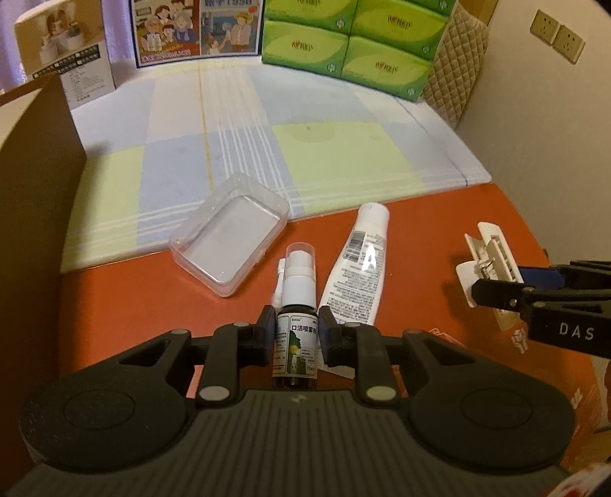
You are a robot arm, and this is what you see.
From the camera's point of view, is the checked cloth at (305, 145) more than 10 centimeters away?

Yes.

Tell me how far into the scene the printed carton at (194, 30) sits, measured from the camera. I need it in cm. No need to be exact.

35

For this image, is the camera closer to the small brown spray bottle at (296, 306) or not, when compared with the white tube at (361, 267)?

Yes.

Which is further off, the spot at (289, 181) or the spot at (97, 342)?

spot at (289, 181)

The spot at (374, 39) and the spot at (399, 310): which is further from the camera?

spot at (374, 39)

